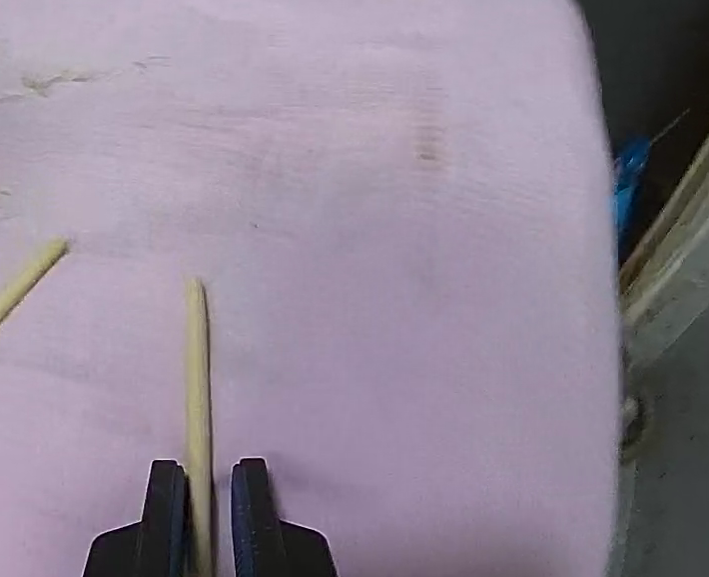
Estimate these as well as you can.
Prompt: distance camera the point at (373, 517)
[centimetres] A rough figure will do. Leave out the unit.
Response: 12

Prompt: What depth does the camera see the point at (683, 320) at? [centimetres] A rough figure will do. Leave out the unit.
Response: 93

Prompt: As seen in the photo, which lies farther from the camera: the point at (56, 188) or the point at (601, 28)?
Response: point at (601, 28)

Prompt: What's the range from the camera to the point at (182, 58)? [centimetres] A rough figure will do. Leave out the unit.
Response: 21

